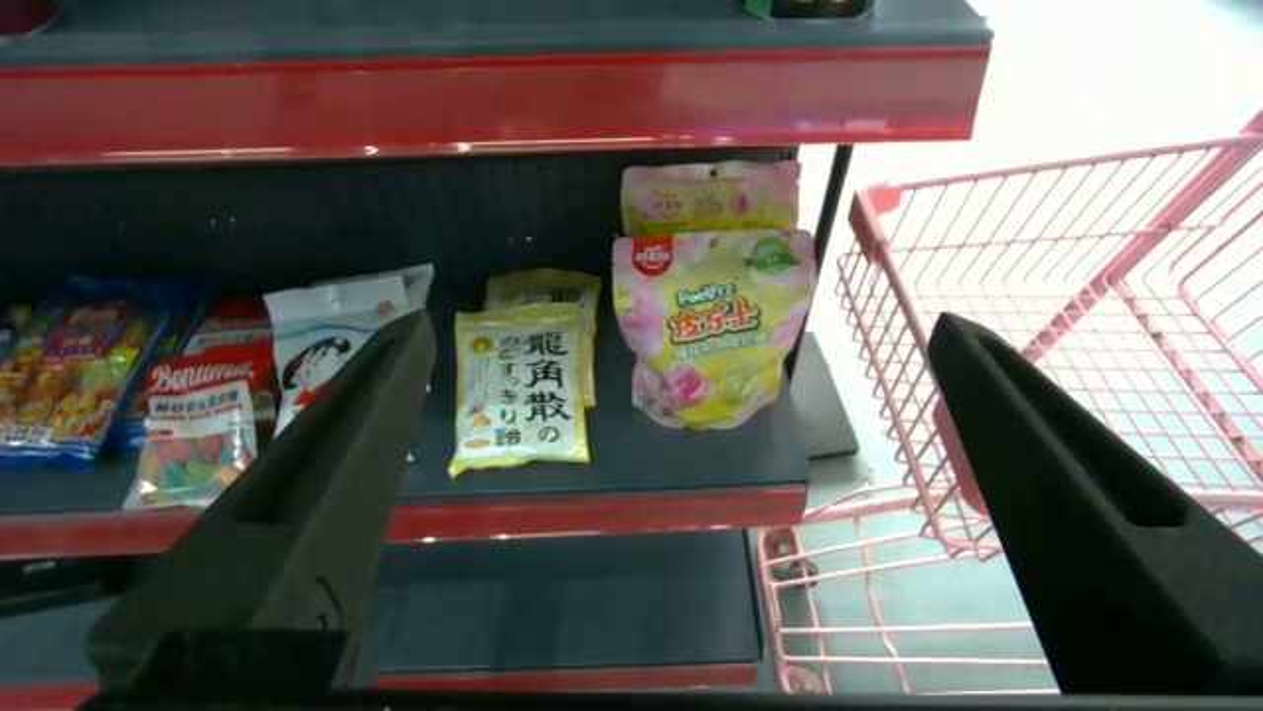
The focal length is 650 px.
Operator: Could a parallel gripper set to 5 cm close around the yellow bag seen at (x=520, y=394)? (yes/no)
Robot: no
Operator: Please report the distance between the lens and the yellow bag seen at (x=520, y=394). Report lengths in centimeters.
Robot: about 63.7 cm
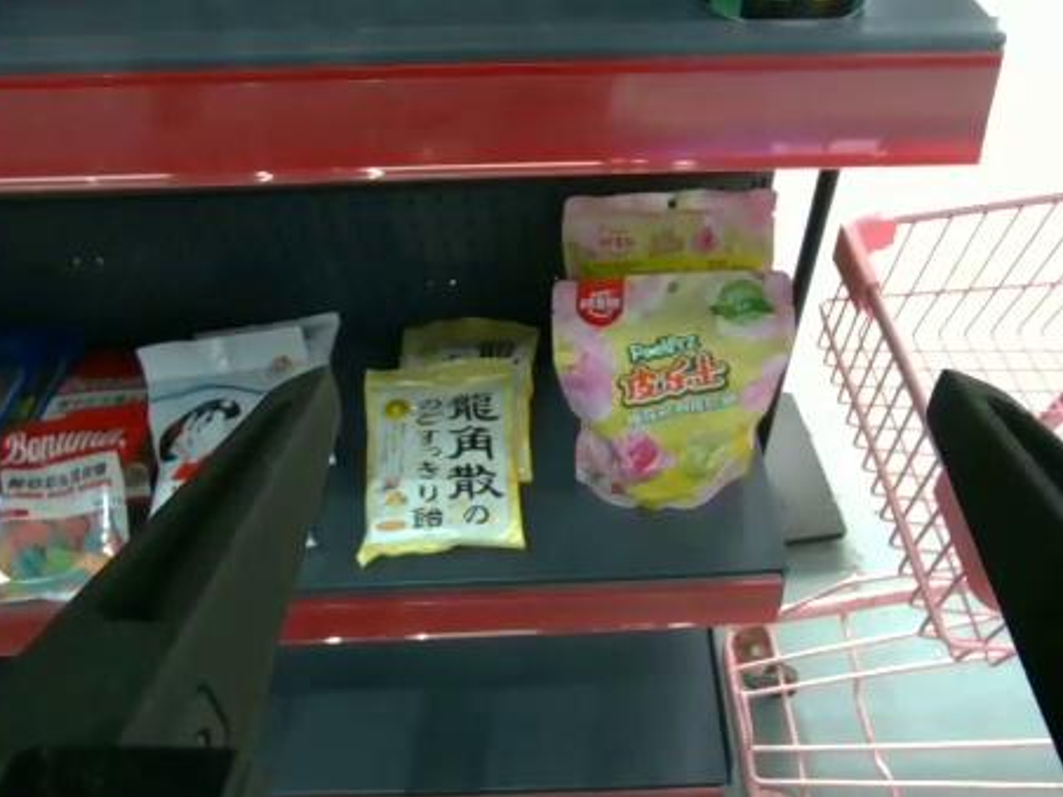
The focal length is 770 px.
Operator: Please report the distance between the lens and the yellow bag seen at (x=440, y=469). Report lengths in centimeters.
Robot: about 63.6 cm
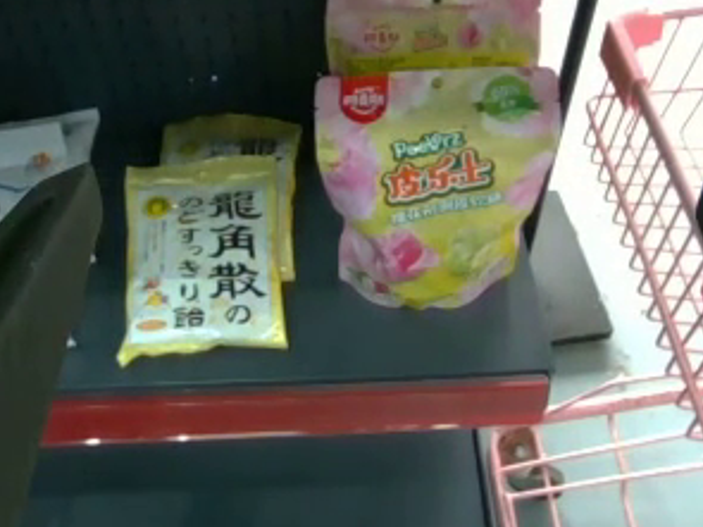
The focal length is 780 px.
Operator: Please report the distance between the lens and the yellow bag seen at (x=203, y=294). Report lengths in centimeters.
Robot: about 62.2 cm
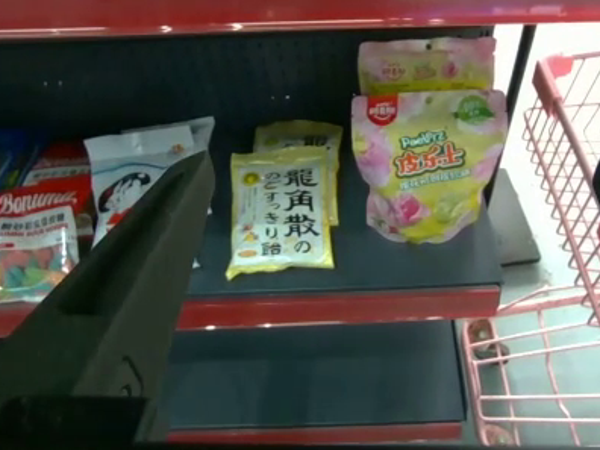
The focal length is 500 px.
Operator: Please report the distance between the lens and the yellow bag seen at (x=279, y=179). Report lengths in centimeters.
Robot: about 66.5 cm
